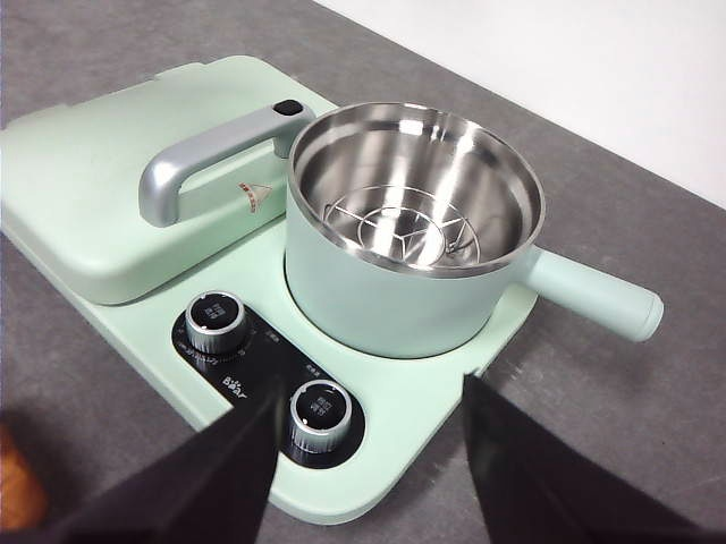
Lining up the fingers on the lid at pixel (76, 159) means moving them 7.8 inches left and 0.7 inches up.
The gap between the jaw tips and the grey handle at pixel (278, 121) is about 10.5 inches.
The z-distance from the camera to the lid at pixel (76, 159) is 13.6 inches.
